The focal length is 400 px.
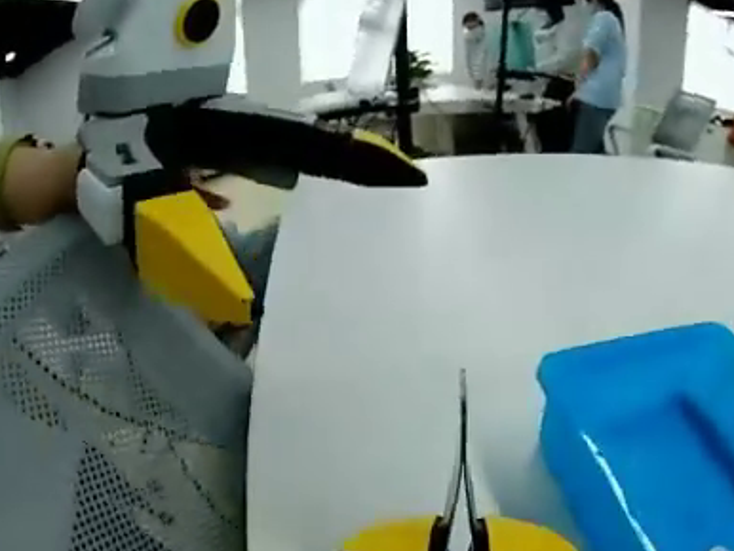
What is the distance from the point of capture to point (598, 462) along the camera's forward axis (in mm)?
111

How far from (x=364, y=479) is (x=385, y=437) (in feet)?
0.090

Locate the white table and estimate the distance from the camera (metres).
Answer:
[605,244], 0.353 metres

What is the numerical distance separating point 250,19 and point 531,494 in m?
4.486

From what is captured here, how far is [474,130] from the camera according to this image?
2.425 metres

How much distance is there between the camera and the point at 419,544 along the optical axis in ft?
0.247

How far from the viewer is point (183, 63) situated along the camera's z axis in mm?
147

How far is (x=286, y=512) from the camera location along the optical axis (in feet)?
0.539

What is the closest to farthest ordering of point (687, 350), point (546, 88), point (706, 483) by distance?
point (706, 483)
point (687, 350)
point (546, 88)

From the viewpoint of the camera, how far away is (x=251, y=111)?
18.9cm

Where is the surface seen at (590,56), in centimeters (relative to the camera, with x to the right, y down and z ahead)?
(101.1, -113.0, 153.9)

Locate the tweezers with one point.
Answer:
(461,460)

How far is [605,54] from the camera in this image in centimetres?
150.9

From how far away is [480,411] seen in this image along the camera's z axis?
20.1cm

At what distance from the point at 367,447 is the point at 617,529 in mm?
127

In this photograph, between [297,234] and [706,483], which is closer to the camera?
[706,483]

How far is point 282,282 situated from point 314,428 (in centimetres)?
17.4

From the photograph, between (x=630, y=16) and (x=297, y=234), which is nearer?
(x=297, y=234)

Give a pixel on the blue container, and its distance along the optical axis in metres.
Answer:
(613, 445), 0.159 metres

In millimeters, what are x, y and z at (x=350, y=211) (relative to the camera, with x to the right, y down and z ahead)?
(-21, -78, 492)
